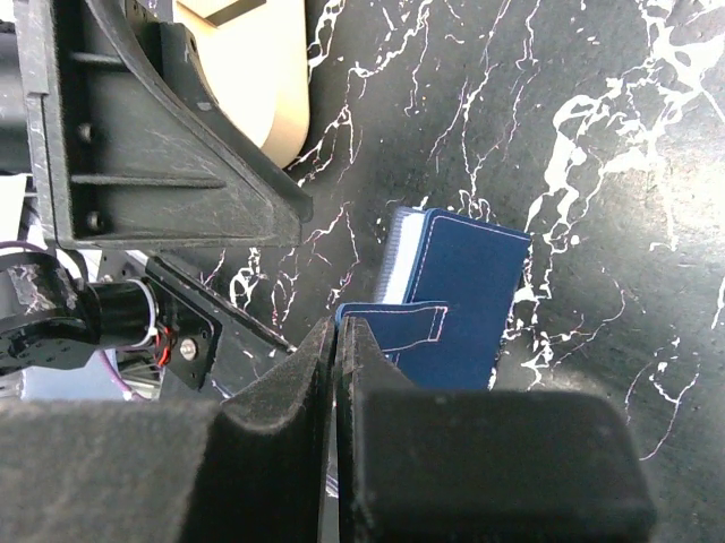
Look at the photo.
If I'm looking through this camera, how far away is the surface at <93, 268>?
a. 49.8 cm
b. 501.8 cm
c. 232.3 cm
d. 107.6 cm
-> a.
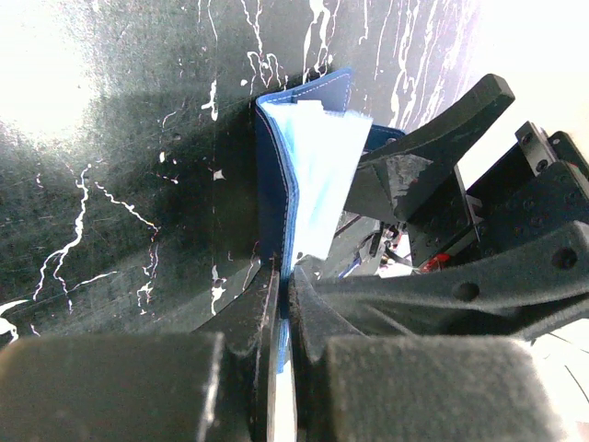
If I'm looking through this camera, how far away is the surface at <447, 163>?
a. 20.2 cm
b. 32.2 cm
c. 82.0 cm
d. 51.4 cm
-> a.
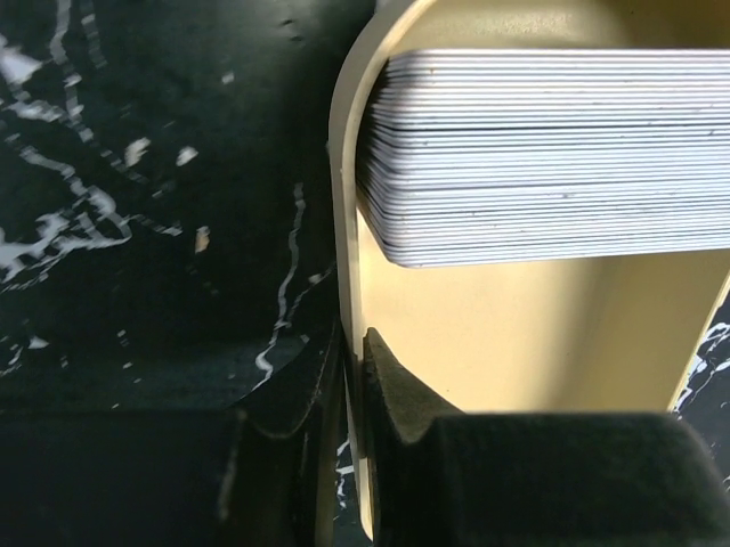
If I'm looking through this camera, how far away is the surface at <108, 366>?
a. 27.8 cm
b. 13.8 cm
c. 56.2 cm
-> b.
